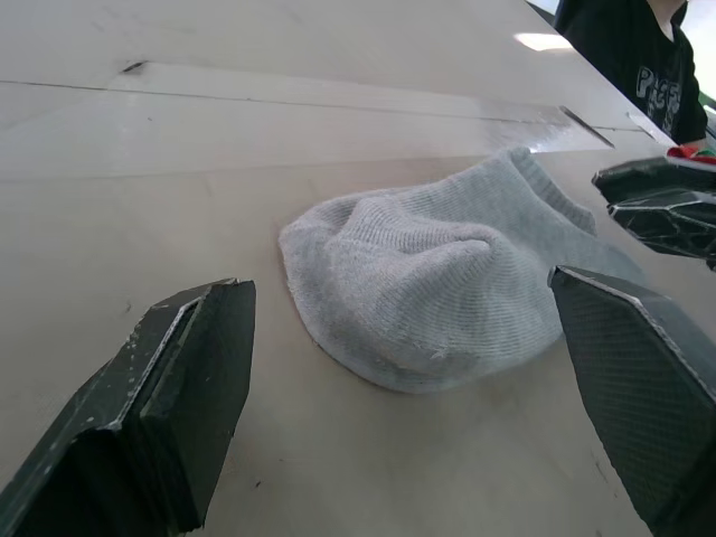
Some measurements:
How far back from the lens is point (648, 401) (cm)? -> Around 6.7 centimetres.
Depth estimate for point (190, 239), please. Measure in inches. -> Point (190, 239) sits about 5.2 inches away.
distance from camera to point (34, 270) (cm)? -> 10.5 centimetres.
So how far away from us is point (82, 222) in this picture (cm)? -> Maybe 11.9 centimetres.
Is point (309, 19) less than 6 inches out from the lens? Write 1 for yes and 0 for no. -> 0
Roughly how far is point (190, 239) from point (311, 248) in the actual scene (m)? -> That's roughly 0.036 metres.
